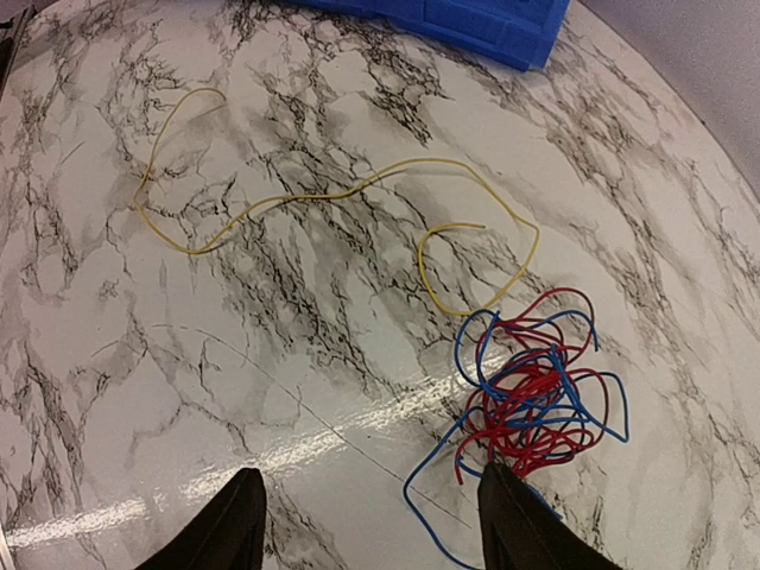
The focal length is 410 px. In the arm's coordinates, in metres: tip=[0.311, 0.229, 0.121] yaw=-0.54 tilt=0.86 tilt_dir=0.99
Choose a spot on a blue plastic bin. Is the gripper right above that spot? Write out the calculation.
Blue plastic bin: pixel (515, 32)
Spot straight below the gripper: (364, 468)
Offset right in the picture ≈ 0.119 m
Offset up in the picture ≈ 0.293 m
Picture right, in the arm's axes = (cos(yaw), sin(yaw)) = (cos(-0.54), sin(-0.54)) = (0.858, -0.514)
Picture up, in the arm's axes = (-sin(yaw), cos(yaw)) = (0.514, 0.858)
Move = offset right * picture right + offset up * picture up = 0.119 * (0.858, -0.514) + 0.293 * (0.514, 0.858) = (0.253, 0.190) m
Goal = tip + move = (0.311, 0.229) + (0.253, 0.190) = (0.564, 0.419) m
Distance to move = sqrt(0.253^2 + 0.190^2) = 0.316 m
Lined up (within 0.02 m)? 0.316 >= 0.02, so no
